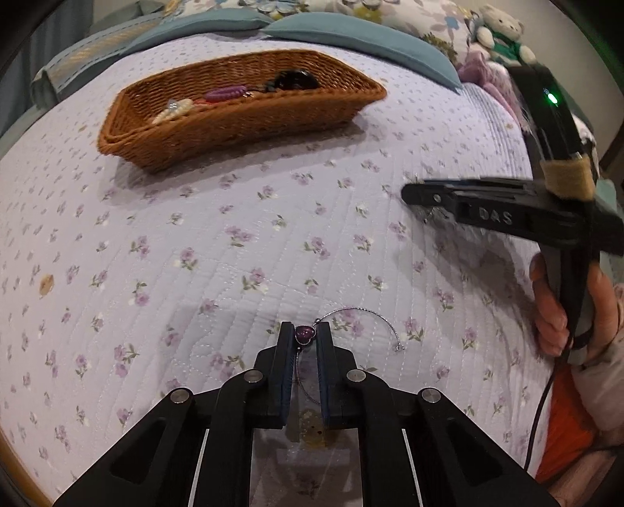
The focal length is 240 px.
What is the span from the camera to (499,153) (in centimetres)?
35.9

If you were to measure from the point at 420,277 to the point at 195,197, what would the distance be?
0.178 metres

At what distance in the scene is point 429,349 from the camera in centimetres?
12.6

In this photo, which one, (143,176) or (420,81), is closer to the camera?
(143,176)

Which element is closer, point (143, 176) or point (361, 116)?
point (143, 176)

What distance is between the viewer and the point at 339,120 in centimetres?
22.7

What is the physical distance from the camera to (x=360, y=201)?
18.7cm

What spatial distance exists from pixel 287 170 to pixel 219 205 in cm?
6.8

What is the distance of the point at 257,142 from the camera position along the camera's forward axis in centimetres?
21.5

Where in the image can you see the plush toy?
(503,27)

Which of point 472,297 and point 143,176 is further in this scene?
point 143,176

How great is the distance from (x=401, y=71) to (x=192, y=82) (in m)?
0.552

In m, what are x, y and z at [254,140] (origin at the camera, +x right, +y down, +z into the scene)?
(-0.052, -0.126, 0.215)

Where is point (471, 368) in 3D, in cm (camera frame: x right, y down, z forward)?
(10.7, 6.6, 11.9)

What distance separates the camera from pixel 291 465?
0.089 meters

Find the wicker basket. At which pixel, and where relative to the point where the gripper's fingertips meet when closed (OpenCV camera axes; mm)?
(242,116), offset (-52, -157, 33)

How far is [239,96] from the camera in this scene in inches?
8.79

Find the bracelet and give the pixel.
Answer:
(304, 335)

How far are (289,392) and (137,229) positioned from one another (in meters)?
0.155

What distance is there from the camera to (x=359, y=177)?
20.2 centimetres
